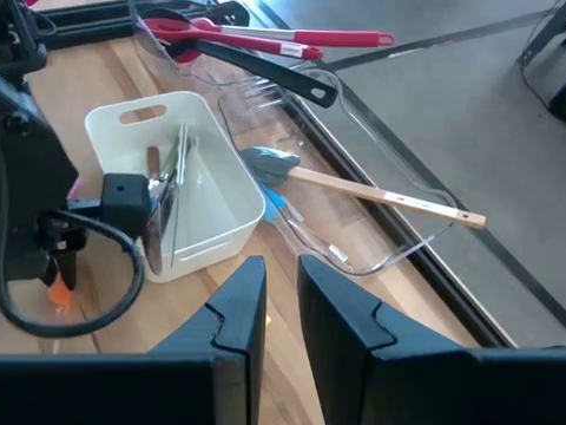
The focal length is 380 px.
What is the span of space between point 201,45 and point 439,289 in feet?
1.409

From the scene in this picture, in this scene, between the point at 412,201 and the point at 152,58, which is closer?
the point at 412,201

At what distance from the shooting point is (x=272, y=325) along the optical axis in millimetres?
402

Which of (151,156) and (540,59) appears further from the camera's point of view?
(540,59)

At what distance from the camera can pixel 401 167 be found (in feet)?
6.033

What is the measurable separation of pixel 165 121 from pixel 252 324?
0.440 m

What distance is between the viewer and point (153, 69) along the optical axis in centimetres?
56.0

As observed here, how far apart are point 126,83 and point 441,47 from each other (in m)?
2.468

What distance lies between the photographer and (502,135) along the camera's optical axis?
2.148 m

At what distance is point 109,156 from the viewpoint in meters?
0.455

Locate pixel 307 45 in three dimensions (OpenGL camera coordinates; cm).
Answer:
(3.0, 21.5, -49.7)

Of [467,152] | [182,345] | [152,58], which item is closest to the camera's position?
[182,345]

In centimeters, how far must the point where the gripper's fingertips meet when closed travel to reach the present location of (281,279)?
32.9

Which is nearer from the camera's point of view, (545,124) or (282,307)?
(282,307)

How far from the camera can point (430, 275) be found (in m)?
0.475

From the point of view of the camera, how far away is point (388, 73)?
7.283 ft

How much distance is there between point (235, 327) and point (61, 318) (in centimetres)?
36.3

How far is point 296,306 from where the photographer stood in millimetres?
421

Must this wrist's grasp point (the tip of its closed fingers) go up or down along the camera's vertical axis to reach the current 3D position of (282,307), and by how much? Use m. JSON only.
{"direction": "down", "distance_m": 0.084}

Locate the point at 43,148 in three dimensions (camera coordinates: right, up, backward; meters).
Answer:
(-0.135, 0.036, -0.204)

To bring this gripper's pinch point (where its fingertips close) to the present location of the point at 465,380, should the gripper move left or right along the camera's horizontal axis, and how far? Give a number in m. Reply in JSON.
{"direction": "right", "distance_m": 0.017}

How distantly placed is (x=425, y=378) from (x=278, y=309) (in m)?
0.374

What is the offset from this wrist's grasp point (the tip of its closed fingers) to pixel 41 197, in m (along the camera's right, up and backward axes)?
(-0.148, 0.027, -0.111)

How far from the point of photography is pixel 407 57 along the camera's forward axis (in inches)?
92.49

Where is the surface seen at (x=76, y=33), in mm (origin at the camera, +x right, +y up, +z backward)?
(-313, 271, -553)

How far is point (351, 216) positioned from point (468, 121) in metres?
1.949

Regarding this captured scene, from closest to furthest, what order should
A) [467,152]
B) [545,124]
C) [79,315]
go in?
[79,315]
[467,152]
[545,124]
